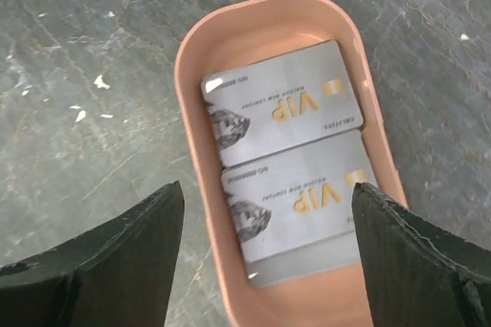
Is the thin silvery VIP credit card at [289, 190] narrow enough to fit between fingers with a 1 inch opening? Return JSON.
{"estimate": false}
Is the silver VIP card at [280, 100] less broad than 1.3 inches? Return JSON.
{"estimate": false}
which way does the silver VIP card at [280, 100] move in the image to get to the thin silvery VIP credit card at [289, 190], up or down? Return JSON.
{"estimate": "down"}
